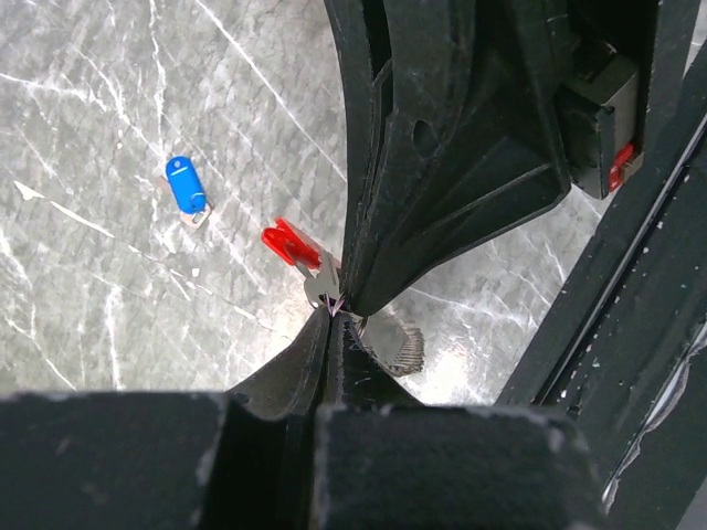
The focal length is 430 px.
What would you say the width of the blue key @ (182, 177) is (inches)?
I'd say 0.9 in.
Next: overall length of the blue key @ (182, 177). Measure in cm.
Approximately 4.9 cm.
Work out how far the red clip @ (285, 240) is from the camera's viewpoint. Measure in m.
That's 0.203 m.
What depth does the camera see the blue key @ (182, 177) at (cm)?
The depth is 34.1 cm.
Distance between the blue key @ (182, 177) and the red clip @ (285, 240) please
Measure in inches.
I get 7.2 in.
